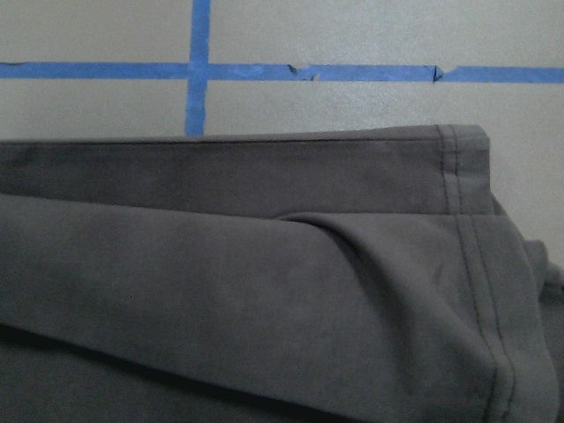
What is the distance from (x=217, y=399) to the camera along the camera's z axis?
18.0cm

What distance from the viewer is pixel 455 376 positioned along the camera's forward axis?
0.564ft

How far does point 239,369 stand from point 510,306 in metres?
0.123

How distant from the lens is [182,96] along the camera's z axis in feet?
0.677

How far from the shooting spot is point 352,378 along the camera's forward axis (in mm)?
177

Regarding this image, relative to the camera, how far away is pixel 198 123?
0.202 metres

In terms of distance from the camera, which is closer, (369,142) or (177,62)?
(369,142)

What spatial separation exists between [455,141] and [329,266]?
8.3cm

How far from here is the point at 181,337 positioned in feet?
0.590

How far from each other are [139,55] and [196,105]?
0.142 ft

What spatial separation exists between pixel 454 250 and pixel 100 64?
0.198m

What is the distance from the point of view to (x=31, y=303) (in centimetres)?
18.3

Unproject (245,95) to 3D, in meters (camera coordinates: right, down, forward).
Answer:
(-0.019, -0.059, 0.208)

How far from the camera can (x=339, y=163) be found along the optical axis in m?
0.192

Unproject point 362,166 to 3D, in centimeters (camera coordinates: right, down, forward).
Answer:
(3.7, -2.0, 19.2)

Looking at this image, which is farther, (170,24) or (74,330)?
(170,24)

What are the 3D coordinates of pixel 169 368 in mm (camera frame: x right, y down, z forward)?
(-50, 70, 180)

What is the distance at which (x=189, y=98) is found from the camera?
20.6 cm

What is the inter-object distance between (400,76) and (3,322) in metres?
0.226

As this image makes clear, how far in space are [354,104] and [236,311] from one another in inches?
4.66

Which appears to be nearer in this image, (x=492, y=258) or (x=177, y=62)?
(x=492, y=258)
